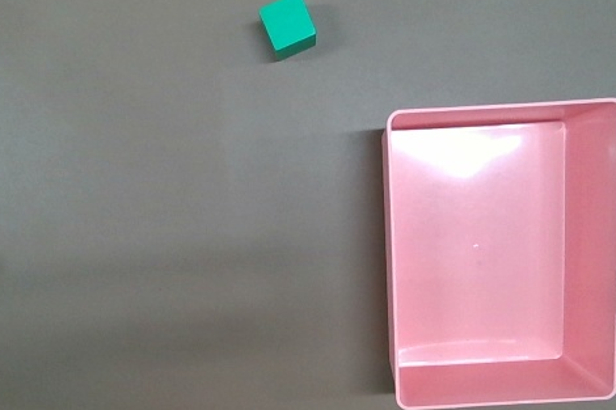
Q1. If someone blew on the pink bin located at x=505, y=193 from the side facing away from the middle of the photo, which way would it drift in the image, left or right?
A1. left

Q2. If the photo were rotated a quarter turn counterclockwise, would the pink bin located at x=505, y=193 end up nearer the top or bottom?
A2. top

